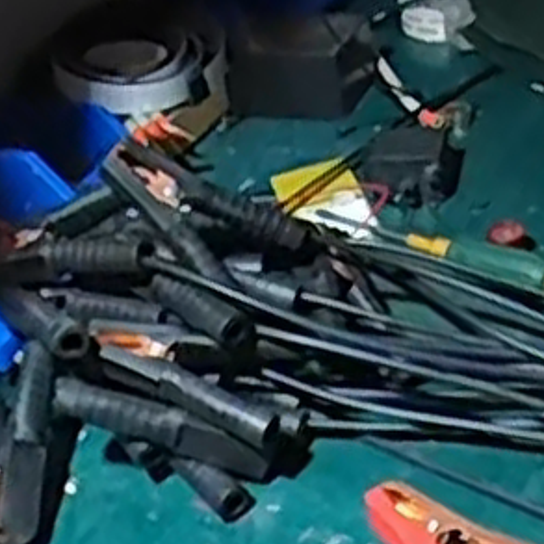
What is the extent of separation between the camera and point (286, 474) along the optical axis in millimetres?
769

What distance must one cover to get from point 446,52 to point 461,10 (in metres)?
0.047

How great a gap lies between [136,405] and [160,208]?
0.413 feet

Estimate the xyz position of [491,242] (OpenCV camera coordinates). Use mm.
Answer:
(169, -23, 906)

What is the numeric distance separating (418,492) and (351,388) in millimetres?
93

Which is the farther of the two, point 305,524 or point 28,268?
point 28,268

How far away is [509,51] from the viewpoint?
3.904 ft

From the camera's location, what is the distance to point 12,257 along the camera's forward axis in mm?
810

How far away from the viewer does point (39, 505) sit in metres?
0.757

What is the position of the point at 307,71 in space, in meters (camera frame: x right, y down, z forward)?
(0.035, -0.196, 1.170)

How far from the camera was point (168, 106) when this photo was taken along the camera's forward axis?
1090mm

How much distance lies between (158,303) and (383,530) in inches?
8.24

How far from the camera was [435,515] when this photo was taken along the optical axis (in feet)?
2.259

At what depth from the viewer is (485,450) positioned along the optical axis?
29.29 inches

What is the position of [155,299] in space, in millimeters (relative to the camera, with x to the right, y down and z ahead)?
(-75, 18, 783)

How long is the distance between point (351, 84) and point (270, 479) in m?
0.519

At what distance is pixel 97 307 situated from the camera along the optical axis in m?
0.805

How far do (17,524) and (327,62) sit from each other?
23.23 inches

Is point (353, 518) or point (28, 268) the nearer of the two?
point (353, 518)

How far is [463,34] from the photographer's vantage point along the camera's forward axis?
1214mm
